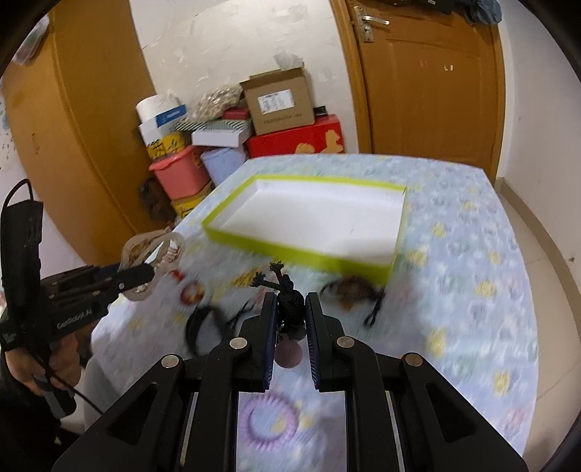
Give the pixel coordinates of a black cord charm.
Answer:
(288, 301)

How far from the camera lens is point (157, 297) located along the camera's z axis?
27.9 cm

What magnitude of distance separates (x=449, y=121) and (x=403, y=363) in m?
1.20

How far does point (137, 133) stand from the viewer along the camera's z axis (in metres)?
0.74

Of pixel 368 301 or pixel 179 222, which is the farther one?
pixel 179 222

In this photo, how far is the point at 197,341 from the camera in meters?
0.22

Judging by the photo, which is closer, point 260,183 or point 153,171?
point 260,183

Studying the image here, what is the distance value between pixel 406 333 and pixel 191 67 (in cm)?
123.5

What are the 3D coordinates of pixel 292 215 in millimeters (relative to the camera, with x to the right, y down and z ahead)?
(5, -42, 340)

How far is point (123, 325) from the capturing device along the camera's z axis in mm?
250

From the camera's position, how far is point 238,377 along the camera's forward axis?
6.4cm

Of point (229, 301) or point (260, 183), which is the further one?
point (260, 183)

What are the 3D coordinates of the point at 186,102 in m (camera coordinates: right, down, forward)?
(-0.520, -0.712, 0.880)

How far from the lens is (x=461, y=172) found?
0.33 m

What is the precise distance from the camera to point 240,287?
261 mm

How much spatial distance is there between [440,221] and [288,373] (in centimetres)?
27.0

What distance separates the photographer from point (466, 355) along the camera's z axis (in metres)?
0.13

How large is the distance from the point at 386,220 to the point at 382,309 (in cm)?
13.4
